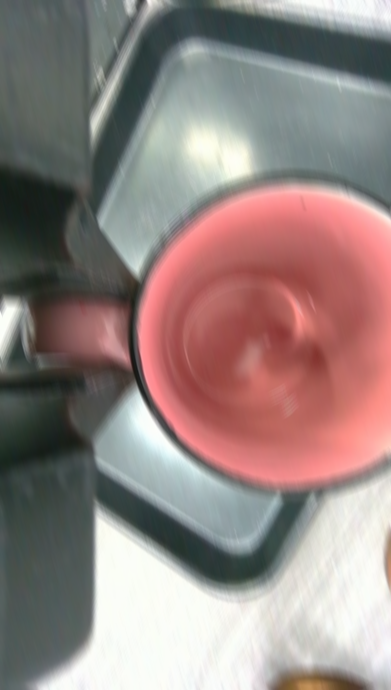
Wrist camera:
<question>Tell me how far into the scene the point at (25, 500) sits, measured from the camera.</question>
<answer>roughly 3.0 cm</answer>
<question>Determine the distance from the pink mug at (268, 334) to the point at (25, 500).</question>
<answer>roughly 12.7 cm</answer>
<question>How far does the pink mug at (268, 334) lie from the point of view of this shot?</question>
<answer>roughly 14.7 cm</answer>
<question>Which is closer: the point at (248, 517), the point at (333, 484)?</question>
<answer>the point at (333, 484)</answer>
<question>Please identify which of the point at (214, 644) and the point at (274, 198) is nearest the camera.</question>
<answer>the point at (274, 198)</answer>
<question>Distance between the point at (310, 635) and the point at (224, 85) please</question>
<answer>roughly 37.2 cm</answer>
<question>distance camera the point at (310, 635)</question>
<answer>roughly 22.3 cm</answer>
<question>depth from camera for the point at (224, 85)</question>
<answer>roughly 24.4 cm</answer>
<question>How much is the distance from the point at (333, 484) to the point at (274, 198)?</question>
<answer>roughly 7.9 cm</answer>
